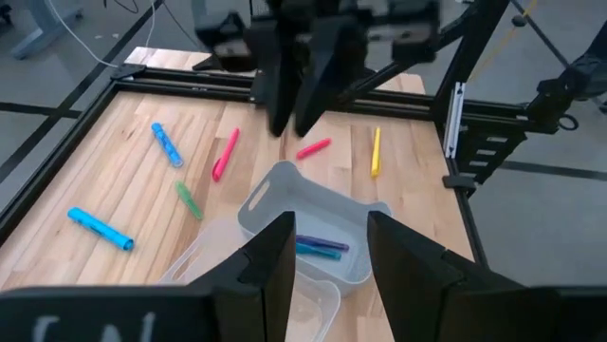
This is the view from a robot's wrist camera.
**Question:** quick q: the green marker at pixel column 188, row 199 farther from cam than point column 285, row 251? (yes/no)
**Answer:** yes

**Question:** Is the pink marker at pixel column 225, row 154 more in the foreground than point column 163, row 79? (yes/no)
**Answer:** yes

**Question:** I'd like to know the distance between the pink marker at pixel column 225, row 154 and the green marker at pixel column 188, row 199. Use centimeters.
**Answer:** 11.3 cm

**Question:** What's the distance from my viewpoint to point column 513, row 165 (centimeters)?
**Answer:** 177.0 cm

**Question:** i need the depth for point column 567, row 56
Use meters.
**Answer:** 2.641 m

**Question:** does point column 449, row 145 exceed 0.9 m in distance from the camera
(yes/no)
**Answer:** no

